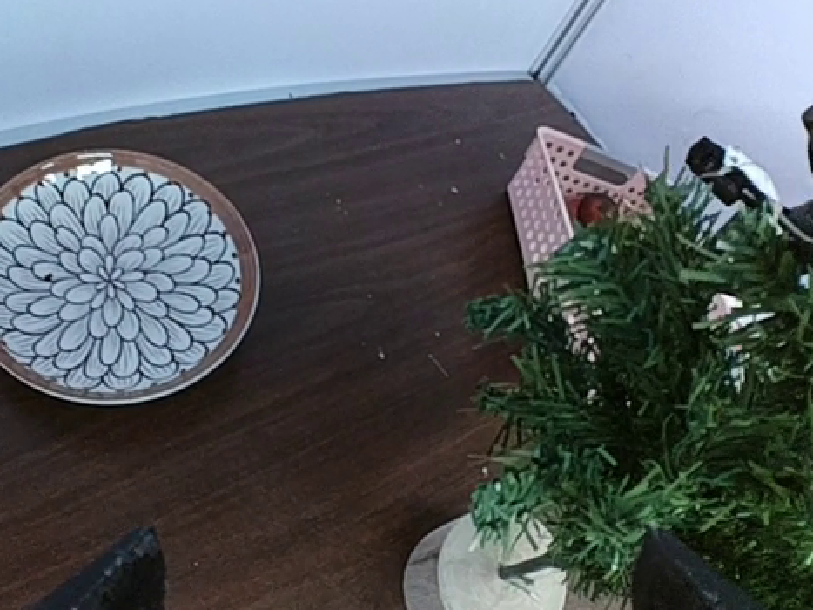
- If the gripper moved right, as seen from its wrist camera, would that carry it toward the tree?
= yes
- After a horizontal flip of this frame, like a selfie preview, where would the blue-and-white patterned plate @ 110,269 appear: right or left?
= right
